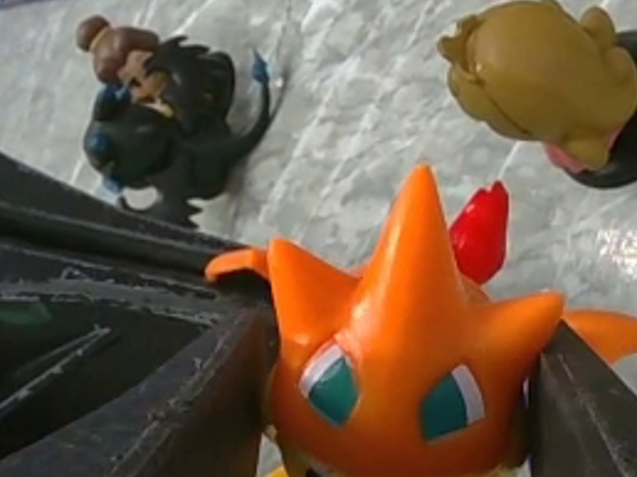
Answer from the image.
Operator: What distance is pixel 428,82 from the camera at? In cm, please. Just the number.
Robot: 33.7
Operator: What distance separates pixel 559,161 from the camera? In cm, please. Just the number.
Robot: 27.1
Operator: whats closer to the camera pixel 324,334 or pixel 554,67
Robot: pixel 324,334
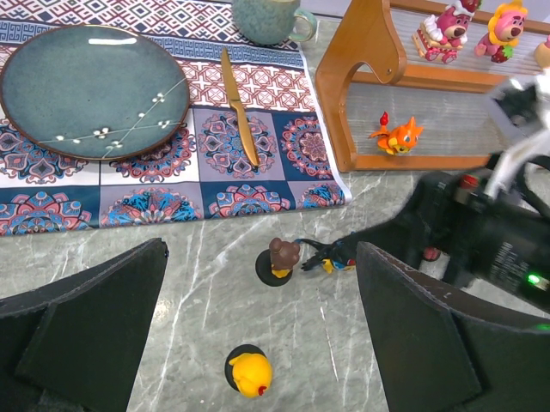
Operator: What distance is pixel 348,214 from the camera at? In cm, please. Just the number.
Robot: 47.2
Operator: What distance separates pixel 400,205 from the camera? In cm, please. Just the number.
Robot: 50.4
Operator: whats closer to the camera pixel 22,232 or pixel 404,259
Robot: pixel 404,259
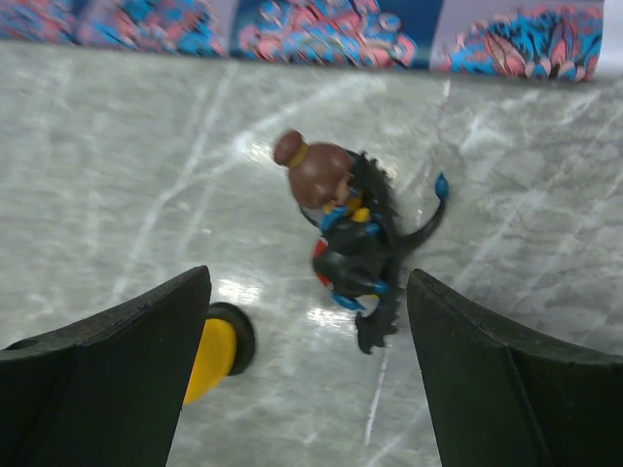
Operator: What distance is pixel 392,183 from the camera at? In cm, please. Just the number.
Robot: 21.2
Operator: What distance separates pixel 475,114 from the camera? In cm, please. Just the number.
Robot: 20.0
Operator: whats closer to the camera pixel 33,308 or pixel 237,283
Robot: pixel 237,283
